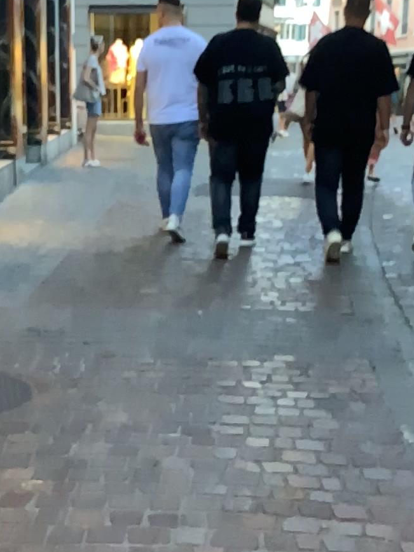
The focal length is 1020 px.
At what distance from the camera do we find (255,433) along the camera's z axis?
358cm

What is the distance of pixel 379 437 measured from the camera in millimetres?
3591

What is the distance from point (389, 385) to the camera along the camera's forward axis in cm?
423

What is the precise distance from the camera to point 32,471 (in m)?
3.18

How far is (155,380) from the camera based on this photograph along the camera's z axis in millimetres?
4204
